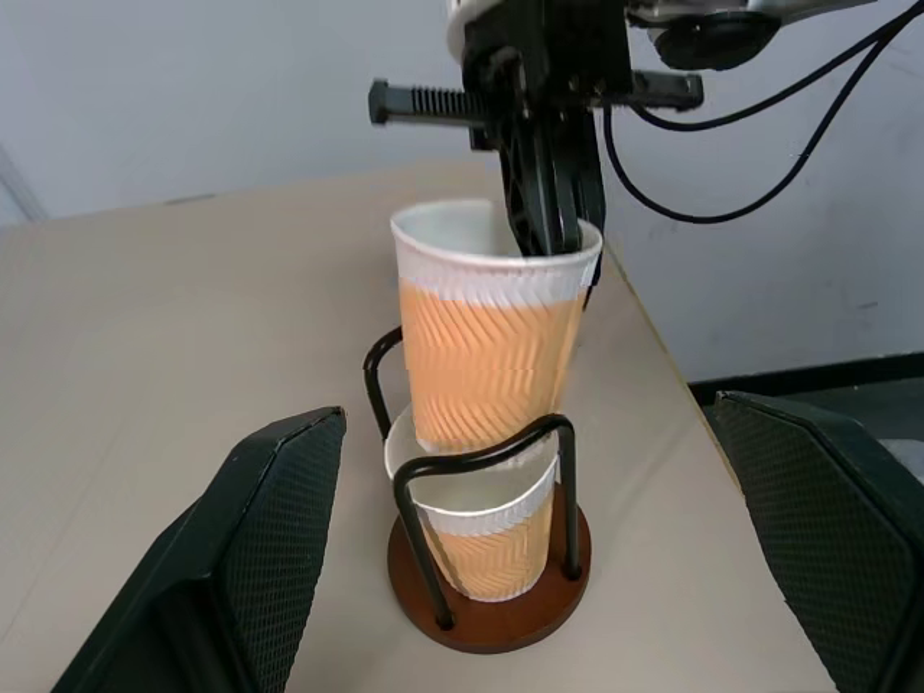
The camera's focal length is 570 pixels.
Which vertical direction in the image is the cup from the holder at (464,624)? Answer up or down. Up.
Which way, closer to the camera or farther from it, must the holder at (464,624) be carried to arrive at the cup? Closer.
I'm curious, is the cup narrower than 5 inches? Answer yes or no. Yes.
